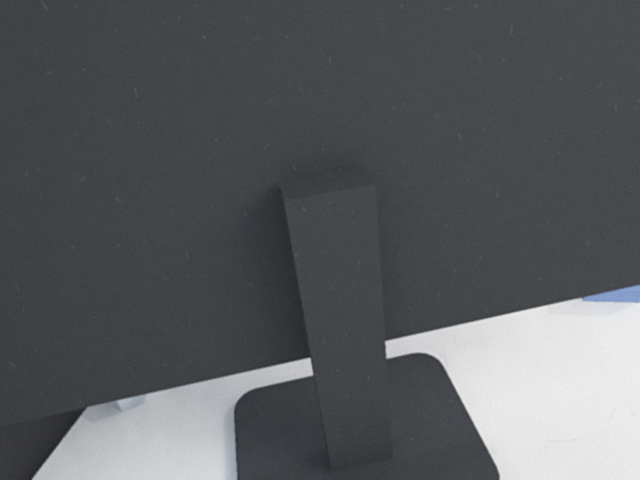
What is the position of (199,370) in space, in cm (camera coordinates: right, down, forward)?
(-9.2, 9.9, 38.9)

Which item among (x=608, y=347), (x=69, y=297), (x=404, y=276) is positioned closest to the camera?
(x=69, y=297)

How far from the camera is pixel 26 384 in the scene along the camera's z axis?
1.199ft

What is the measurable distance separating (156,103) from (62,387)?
22.7cm

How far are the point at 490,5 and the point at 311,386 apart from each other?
1.262 ft

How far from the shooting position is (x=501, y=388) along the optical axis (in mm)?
509

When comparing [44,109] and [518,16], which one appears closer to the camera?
[44,109]

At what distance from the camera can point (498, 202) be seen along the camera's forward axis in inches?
14.09

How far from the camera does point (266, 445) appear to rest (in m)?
0.474

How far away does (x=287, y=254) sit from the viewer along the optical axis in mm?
348

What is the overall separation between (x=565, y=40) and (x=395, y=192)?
13.5 cm

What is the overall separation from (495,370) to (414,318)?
181 millimetres

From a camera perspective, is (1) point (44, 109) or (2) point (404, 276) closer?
(1) point (44, 109)

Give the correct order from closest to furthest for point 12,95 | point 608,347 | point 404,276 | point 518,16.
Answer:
point 12,95 → point 518,16 → point 404,276 → point 608,347

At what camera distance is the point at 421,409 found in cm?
48.7

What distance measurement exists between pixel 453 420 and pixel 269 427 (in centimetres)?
17.3

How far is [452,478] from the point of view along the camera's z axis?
1.400 ft

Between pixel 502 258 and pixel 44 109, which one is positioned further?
pixel 502 258

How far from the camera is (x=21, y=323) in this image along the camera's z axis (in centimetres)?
33.8

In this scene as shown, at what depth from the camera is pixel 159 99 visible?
280 millimetres

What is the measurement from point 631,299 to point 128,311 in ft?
1.777

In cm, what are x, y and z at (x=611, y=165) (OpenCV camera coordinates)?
(20.5, -5.2, 35.9)

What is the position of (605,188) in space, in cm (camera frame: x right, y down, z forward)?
(20.6, -3.7, 36.9)
